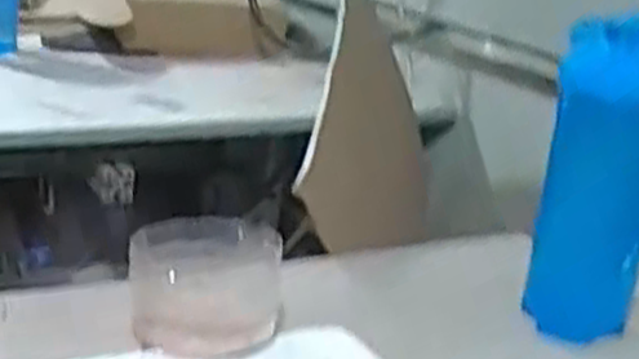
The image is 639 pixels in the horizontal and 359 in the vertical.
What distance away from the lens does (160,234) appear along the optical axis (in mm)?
748

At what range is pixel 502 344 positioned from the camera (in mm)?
774

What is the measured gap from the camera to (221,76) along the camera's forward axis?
64.21 inches

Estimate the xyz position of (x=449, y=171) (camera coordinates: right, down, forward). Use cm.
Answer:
(18.1, -1.0, 154.9)

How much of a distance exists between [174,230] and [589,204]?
293mm

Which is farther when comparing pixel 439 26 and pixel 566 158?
pixel 439 26

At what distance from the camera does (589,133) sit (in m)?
0.768

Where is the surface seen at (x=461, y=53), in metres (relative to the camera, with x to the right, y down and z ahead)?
(0.183, -0.166, 1.460)

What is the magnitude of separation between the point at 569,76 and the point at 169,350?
13.18 inches

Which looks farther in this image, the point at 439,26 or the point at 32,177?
the point at 32,177

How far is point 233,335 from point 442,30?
2.827 feet

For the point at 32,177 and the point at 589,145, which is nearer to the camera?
the point at 589,145

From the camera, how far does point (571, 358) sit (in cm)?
76.8

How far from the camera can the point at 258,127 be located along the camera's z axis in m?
1.466

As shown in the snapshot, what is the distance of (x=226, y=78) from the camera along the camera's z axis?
5.322ft

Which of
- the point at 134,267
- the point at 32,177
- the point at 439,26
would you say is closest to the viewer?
the point at 134,267

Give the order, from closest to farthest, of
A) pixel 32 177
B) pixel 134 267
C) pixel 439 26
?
pixel 134 267 → pixel 439 26 → pixel 32 177

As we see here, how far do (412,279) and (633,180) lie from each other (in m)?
0.197

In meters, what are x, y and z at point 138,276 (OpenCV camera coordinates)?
(-0.134, 0.072, 0.759)

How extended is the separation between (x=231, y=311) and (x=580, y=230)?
0.259m

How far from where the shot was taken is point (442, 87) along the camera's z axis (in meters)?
1.496

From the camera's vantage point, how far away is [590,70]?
0.756 meters

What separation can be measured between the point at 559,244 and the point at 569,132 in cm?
8.1
